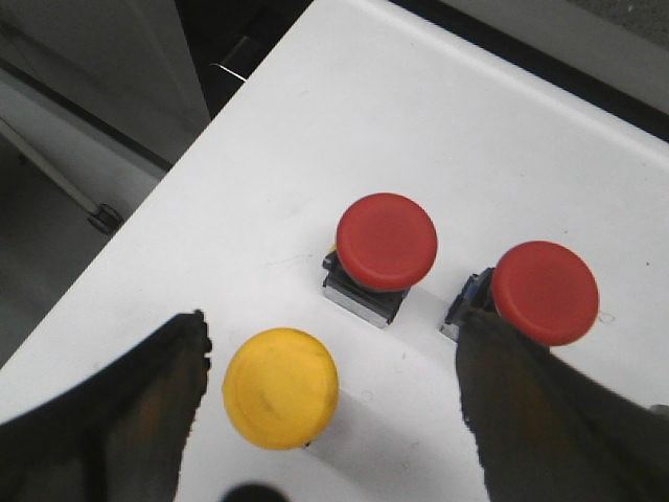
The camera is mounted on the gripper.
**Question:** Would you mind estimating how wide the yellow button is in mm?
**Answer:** 38

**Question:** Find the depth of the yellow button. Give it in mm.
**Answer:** 169

